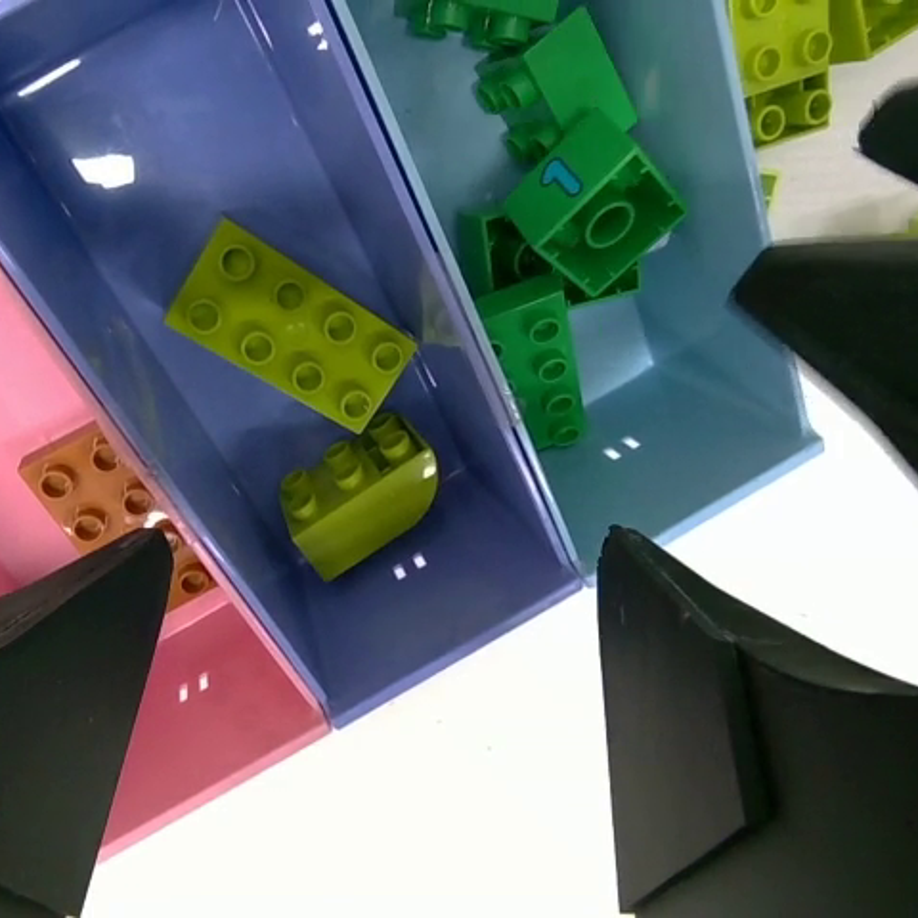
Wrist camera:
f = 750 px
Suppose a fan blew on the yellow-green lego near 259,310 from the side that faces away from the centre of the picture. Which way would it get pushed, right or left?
Right

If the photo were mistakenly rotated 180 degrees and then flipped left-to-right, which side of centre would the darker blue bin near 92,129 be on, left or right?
Left

